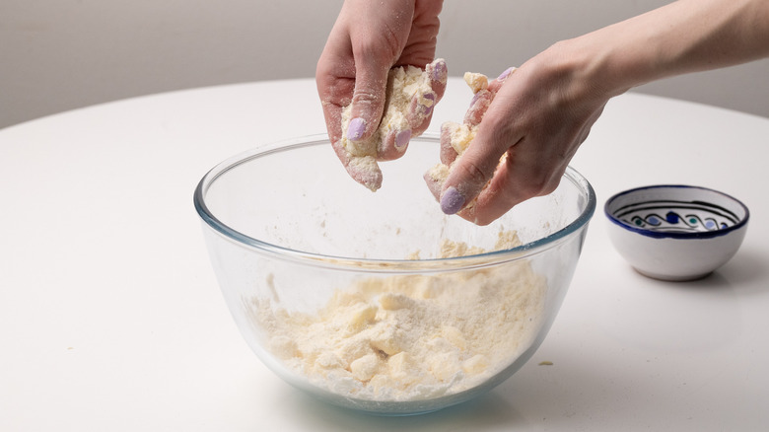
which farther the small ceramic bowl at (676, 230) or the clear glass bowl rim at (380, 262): the small ceramic bowl
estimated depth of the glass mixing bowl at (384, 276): 71.8 centimetres
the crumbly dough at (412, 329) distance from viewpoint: 74.2 centimetres
